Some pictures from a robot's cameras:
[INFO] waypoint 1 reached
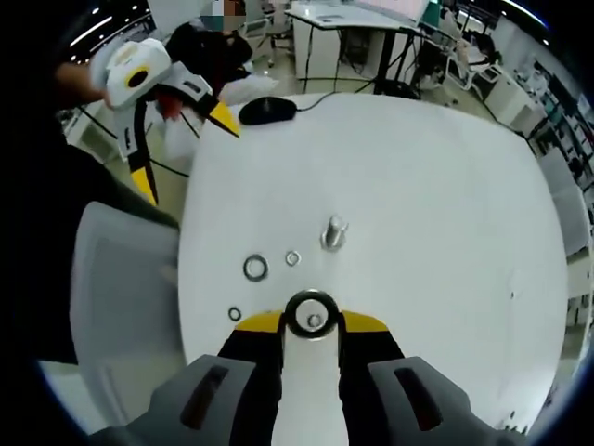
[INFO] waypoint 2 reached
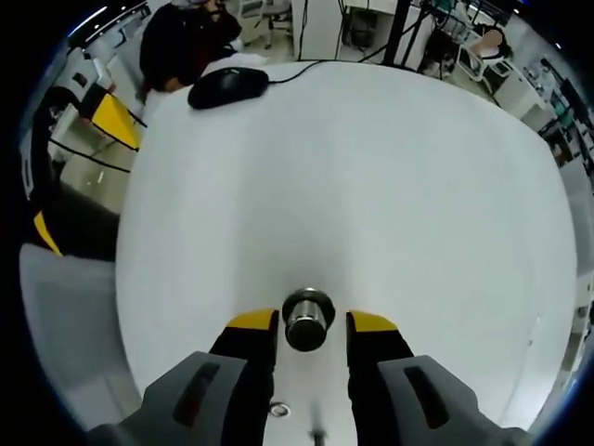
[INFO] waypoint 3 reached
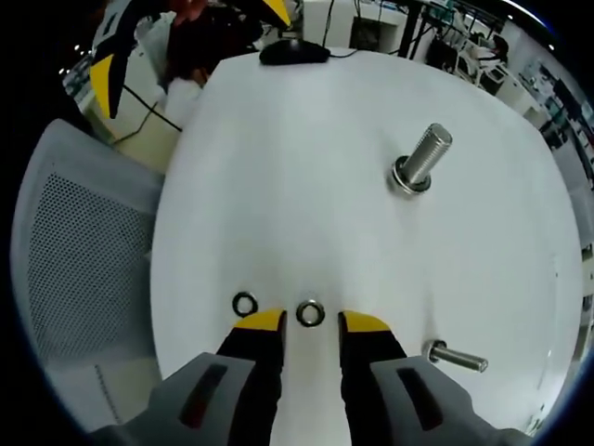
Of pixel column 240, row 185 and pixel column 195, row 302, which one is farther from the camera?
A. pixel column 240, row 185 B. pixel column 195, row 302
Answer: A
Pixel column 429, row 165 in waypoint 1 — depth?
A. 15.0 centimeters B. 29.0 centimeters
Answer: B
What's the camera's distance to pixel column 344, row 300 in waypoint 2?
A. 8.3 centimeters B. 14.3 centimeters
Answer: B
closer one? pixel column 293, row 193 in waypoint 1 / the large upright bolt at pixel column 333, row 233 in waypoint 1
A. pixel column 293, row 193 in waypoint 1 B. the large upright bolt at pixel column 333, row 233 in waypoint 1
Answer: B
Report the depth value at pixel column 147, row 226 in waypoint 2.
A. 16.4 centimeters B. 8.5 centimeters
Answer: A
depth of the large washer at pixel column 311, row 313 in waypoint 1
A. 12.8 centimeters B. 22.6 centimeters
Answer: B
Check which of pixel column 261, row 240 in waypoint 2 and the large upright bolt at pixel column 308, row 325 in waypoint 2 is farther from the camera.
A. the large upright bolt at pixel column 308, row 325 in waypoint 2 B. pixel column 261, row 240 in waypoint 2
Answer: B
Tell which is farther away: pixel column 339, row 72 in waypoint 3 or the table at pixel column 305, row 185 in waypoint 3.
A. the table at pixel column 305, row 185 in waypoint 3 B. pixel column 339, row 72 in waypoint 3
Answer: B
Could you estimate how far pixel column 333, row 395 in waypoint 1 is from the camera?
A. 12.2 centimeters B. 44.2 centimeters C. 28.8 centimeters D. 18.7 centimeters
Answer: D
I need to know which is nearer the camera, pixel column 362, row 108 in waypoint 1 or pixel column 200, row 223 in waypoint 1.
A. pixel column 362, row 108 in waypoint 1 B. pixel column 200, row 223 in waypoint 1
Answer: B
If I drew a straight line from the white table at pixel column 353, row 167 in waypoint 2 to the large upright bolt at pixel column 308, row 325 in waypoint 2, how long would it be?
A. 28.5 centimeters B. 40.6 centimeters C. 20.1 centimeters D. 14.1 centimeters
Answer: D
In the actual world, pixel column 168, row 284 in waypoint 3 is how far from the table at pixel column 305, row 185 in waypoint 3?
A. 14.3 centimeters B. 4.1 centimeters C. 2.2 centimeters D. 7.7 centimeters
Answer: A
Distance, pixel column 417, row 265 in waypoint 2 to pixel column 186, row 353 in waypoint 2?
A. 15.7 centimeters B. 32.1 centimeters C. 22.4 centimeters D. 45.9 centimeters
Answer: C
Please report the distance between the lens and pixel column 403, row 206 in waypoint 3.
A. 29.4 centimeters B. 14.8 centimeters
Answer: B
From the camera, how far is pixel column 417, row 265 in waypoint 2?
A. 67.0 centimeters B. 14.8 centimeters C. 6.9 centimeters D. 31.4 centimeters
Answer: B
